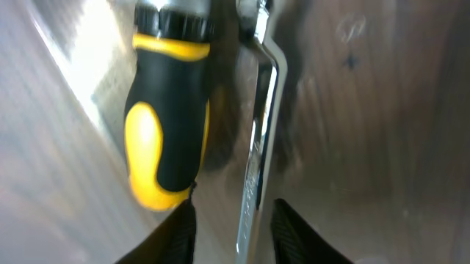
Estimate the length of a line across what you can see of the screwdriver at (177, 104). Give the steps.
Actual size: about 2.8 cm
Endpoints: (126, 103), (209, 106)
Apparent size = sqrt((209 - 126)^2 + (106 - 103)^2) = 83 px
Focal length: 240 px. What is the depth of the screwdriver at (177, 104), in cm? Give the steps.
Distance from the camera = focal length * actual size / apparent size = 240 * 2.8 / 83 = 8.1 cm
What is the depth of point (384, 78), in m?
0.092
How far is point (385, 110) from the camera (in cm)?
9.7
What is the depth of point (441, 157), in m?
0.103
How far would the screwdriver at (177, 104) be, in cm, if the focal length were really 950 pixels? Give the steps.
Distance from the camera = focal length * actual size / apparent size = 950 * 2.8 / 83 = 32.0 cm
